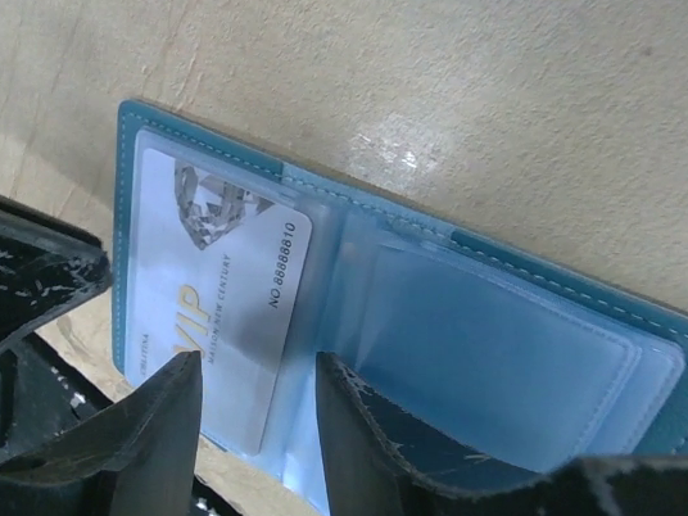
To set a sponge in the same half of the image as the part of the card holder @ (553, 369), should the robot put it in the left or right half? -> right
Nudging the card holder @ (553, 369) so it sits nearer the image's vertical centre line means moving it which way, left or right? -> left
